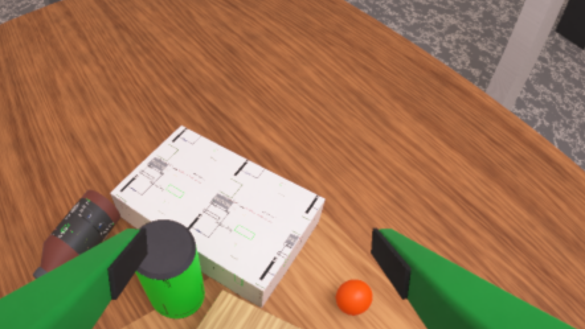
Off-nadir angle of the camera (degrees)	40
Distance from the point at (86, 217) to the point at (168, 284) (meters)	0.166
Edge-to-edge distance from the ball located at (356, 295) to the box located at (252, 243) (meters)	0.066
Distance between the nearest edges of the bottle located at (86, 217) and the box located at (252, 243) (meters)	0.005
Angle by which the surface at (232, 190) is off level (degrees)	0
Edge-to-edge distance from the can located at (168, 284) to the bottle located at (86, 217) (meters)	0.080
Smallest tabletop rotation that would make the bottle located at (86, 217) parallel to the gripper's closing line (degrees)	65
